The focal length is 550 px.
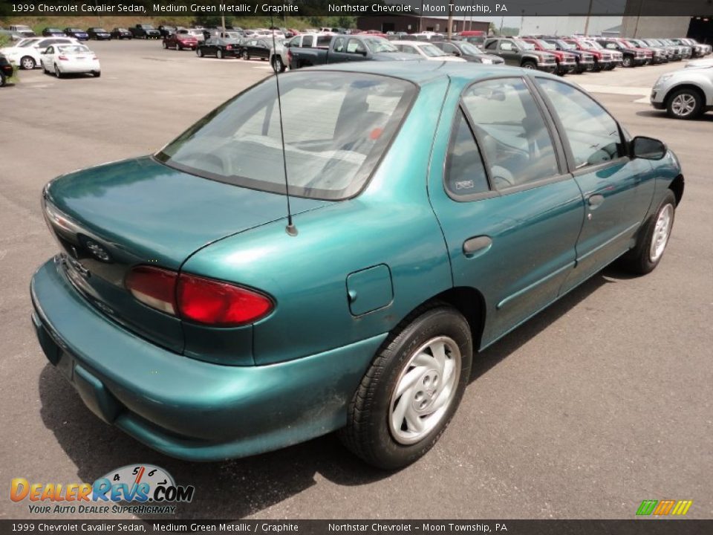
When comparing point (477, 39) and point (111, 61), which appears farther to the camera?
point (477, 39)

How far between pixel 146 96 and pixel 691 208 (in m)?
14.8

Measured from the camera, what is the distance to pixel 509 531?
6.90 ft

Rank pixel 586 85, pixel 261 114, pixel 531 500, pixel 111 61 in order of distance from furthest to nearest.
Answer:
1. pixel 111 61
2. pixel 586 85
3. pixel 261 114
4. pixel 531 500

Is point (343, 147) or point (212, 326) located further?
point (343, 147)

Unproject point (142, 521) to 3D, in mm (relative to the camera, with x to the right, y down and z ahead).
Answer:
(-831, 990, 2125)

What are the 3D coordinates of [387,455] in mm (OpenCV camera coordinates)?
(128, 780, 2262)

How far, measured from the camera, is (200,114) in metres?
12.7

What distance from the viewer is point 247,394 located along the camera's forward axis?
5.84ft

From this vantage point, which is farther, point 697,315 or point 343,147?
point 697,315

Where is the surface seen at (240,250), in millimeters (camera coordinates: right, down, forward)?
(-380, -57, 1785)

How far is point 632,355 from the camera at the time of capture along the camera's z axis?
3303mm

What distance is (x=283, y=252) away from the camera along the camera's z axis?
1.83 m

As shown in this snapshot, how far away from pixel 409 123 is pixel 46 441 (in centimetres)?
217

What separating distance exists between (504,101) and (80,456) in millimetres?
2678

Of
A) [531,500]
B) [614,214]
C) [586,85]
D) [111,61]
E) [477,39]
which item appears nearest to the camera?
[531,500]

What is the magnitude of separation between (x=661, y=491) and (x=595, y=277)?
2.42m

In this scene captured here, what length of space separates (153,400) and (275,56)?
1.16m

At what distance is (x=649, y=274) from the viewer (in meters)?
4.48

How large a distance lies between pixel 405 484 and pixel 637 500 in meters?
0.95

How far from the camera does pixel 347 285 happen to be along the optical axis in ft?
6.27

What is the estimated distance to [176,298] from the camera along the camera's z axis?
1804mm

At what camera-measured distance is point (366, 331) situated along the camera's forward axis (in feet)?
6.56
